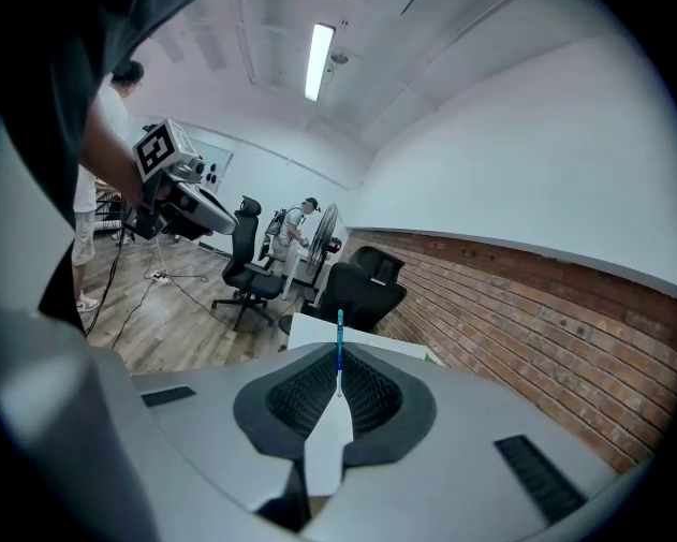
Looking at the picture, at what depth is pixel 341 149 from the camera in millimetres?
2777

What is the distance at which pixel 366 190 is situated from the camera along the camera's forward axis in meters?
2.725

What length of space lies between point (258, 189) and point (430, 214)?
2847mm

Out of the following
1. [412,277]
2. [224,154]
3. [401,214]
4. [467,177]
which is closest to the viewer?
[467,177]

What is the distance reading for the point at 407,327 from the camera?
44.04 inches

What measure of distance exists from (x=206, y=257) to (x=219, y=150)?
6.753 feet

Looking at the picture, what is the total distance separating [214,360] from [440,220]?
193.4 cm

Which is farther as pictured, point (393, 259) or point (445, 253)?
point (445, 253)

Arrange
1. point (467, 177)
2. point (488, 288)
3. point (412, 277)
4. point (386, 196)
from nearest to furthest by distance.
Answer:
point (488, 288) → point (467, 177) → point (412, 277) → point (386, 196)

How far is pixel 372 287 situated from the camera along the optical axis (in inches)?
38.32

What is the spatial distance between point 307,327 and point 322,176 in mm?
3002

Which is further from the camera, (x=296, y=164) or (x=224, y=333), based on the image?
(x=296, y=164)

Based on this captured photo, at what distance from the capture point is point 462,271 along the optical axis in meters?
0.854

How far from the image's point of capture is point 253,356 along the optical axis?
1.201 metres

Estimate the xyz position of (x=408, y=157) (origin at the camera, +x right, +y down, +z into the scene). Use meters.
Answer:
(0.871, -1.414, 1.673)

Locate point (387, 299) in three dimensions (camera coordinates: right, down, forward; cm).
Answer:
(32.1, 19.0, 102.6)

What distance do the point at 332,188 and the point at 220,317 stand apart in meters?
2.789

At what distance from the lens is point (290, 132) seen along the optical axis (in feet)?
7.966

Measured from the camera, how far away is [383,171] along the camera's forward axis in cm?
226.6

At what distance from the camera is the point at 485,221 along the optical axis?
2.176 feet

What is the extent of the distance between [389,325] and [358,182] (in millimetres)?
2841

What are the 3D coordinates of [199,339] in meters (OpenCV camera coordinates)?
(-1.146, 0.574, 1.042)

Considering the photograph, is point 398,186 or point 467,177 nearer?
point 467,177
